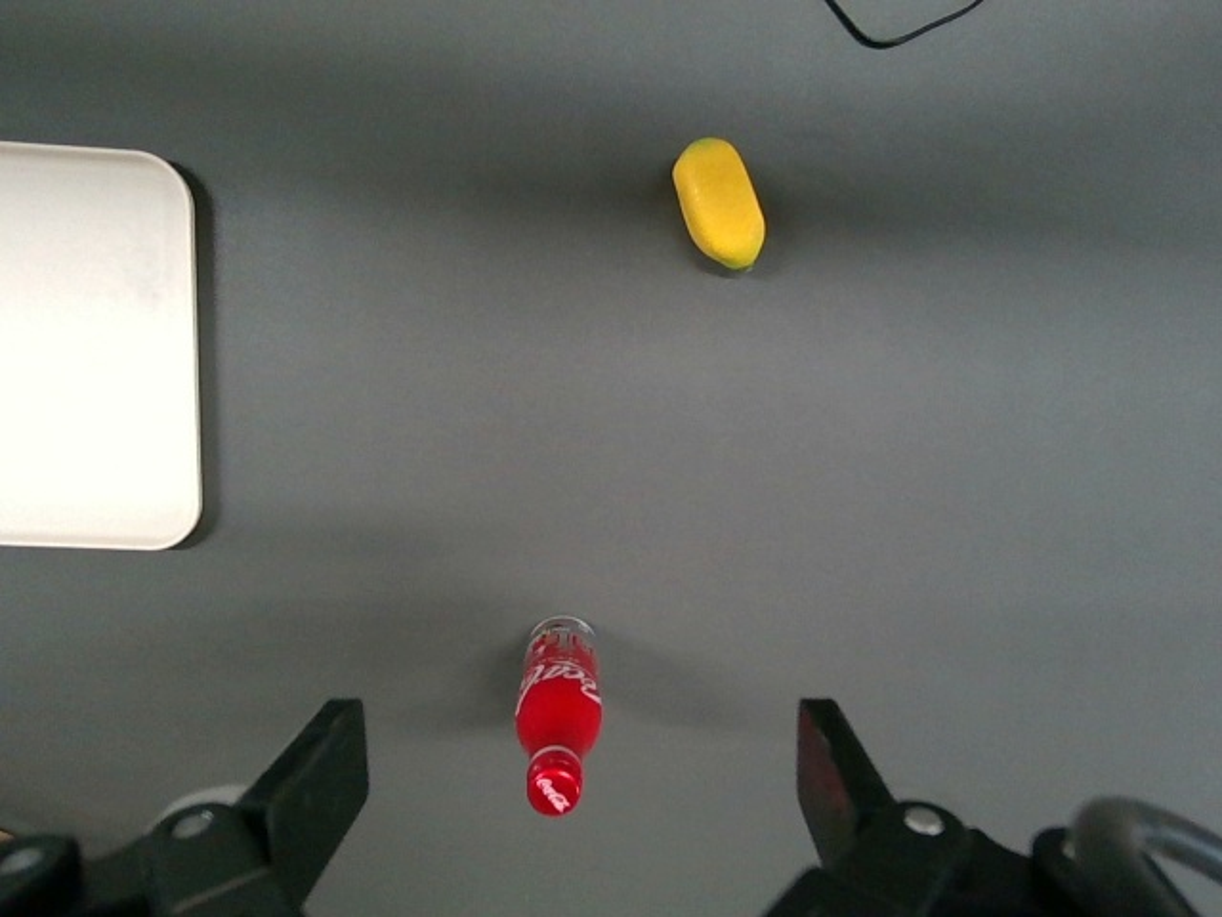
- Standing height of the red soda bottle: 0.182 meters
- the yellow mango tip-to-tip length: 0.083 meters
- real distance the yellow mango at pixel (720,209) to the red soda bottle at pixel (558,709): 0.307 meters
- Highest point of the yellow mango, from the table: 0.067 meters
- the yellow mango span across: 0.045 meters
